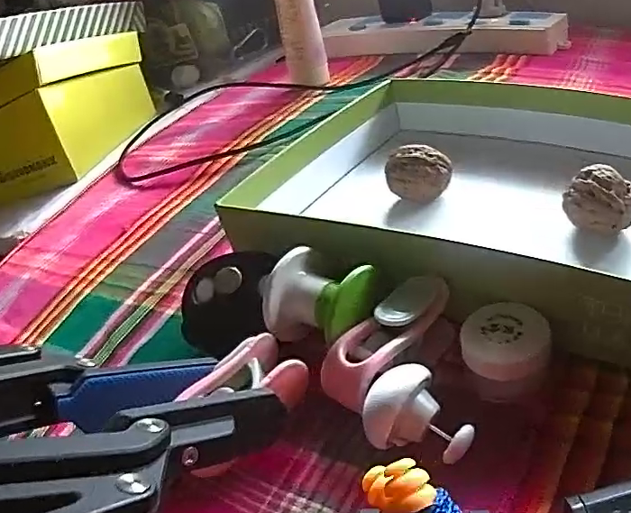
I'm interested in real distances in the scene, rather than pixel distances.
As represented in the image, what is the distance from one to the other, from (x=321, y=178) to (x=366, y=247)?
10.0 cm

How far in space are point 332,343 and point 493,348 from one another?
49mm

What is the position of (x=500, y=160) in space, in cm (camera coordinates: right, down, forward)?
(9.2, -5.2, 27.2)

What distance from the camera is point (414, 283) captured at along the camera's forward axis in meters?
0.176

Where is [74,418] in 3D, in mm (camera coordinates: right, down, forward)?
(-71, 42, 146)

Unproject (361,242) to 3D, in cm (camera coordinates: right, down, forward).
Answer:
(1.6, -0.5, 19.1)

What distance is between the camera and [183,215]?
1.071 feet

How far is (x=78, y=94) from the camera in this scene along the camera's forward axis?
0.464 meters

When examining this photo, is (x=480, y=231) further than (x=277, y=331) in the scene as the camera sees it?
Yes

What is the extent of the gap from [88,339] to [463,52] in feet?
1.260

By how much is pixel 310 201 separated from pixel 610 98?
15.7 centimetres

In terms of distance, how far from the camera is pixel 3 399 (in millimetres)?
139

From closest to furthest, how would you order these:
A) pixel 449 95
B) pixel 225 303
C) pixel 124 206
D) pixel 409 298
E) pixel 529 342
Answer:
pixel 529 342
pixel 409 298
pixel 225 303
pixel 449 95
pixel 124 206

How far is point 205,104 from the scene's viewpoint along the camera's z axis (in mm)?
519

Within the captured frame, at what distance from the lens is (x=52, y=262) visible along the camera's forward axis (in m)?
0.340

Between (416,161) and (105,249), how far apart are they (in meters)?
0.194

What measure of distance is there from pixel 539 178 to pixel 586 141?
0.040m

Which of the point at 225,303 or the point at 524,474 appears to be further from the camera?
the point at 225,303

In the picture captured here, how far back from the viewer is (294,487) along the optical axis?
0.499ft

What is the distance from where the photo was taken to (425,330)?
16.6 cm

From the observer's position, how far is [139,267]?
0.956ft

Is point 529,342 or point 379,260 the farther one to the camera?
point 379,260

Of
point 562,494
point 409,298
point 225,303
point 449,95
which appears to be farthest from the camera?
point 449,95
